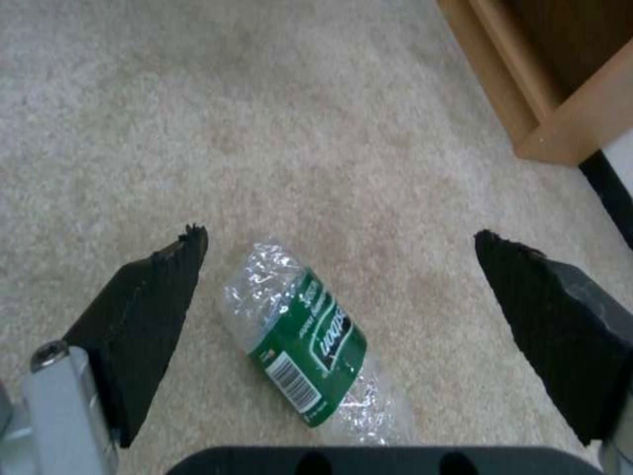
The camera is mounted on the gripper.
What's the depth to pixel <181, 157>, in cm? About 26.4 centimetres
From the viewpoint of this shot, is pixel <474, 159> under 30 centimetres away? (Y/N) N
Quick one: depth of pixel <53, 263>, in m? About 0.190 metres
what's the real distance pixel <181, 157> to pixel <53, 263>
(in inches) About 4.2 inches
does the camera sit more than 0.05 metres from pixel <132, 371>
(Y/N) Y
